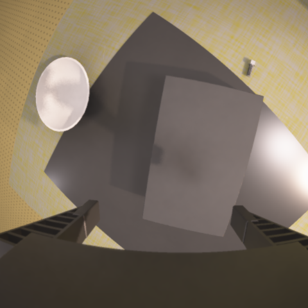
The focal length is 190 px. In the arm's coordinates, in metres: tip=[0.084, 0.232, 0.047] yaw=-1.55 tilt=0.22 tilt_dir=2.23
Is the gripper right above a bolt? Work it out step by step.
Bolt: at (251, 67)
Going straight down, the gripper lands at: (178, 181)
Gap right in the image ≈ 0.084 m
Gap up in the image ≈ 0.144 m
Image right, in the arm's axes = (cos(yaw), sin(yaw)) = (cos(-1.55), sin(-1.55)) = (0.021, -1.000)
Image up, in the arm's axes = (-sin(yaw), cos(yaw)) = (1.000, 0.021)
Move = gap right * image right + gap up * image up = 0.084 * (0.021, -1.000) + 0.144 * (1.000, 0.021) = (0.146, -0.081) m
Goal = tip + move = (0.084, 0.232) + (0.146, -0.081) = (0.230, 0.151) m
Length of the move = sqrt(0.146^2 + (-0.081)^2) = 0.167 m
Lined up (within 0.02 m)? 0.167 >= 0.02, so no
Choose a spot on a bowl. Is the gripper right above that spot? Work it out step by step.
Bowl: at (62, 94)
Going straight down, the gripper lands at: (178, 181)
Gap right in the image ≈ -0.204 m
Gap up in the image ≈ 0.104 m
Image right, in the arm's axes = (cos(yaw), sin(yaw)) = (cos(-1.55), sin(-1.55)) = (0.021, -1.000)
Image up, in the arm's axes = (-sin(yaw), cos(yaw)) = (1.000, 0.021)
Move = gap right * image right + gap up * image up = -0.204 * (0.021, -1.000) + 0.104 * (1.000, 0.021) = (0.100, 0.206) m
Goal = tip + move = (0.084, 0.232) + (0.100, 0.206) = (0.184, 0.438) m
Length of the move = sqrt(0.100^2 + 0.206^2) = 0.229 m
Lined up (within 0.02 m)? 0.229 >= 0.02, so no
